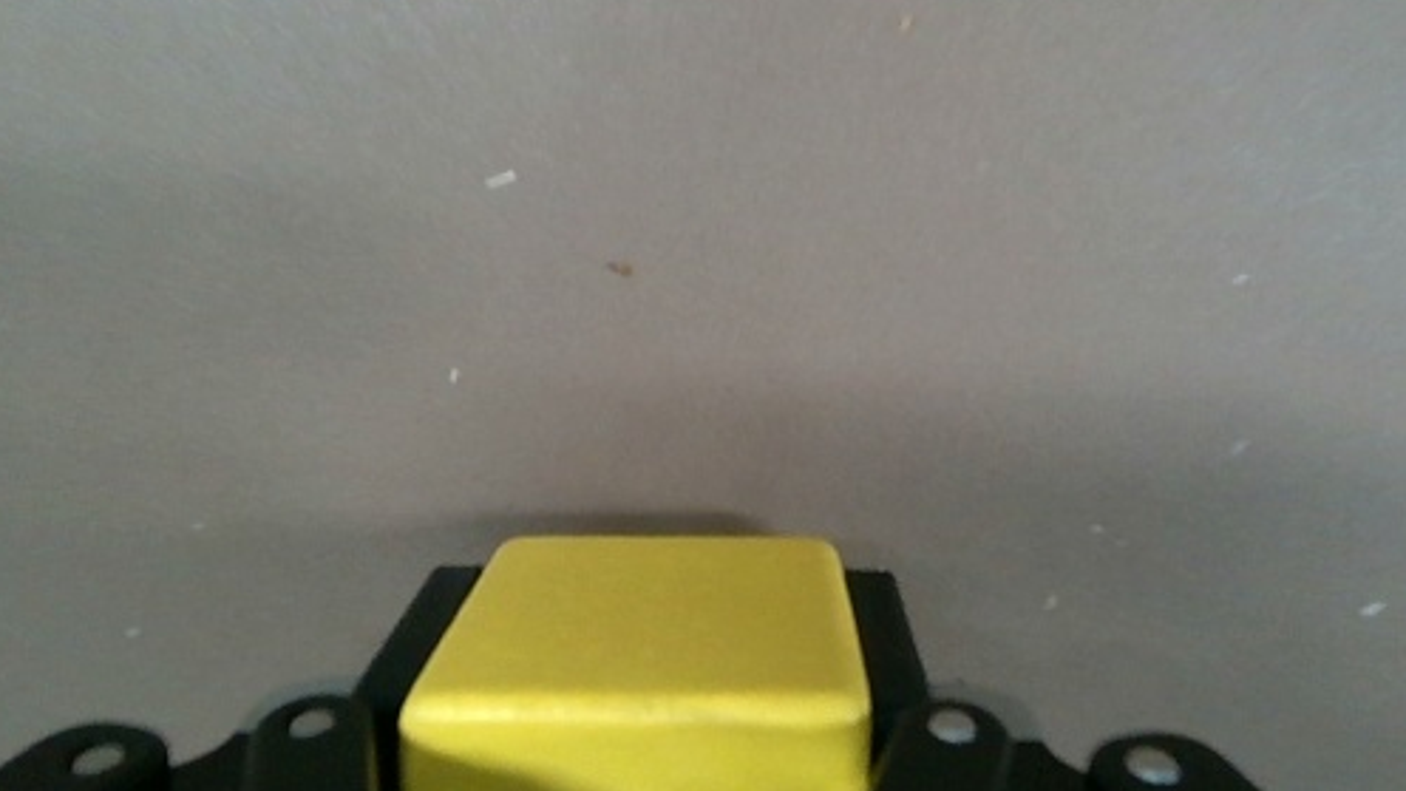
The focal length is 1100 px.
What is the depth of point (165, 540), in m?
0.175
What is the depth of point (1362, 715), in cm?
17.9
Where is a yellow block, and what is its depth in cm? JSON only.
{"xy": [636, 718], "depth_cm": 11.3}
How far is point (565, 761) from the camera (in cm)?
11.3
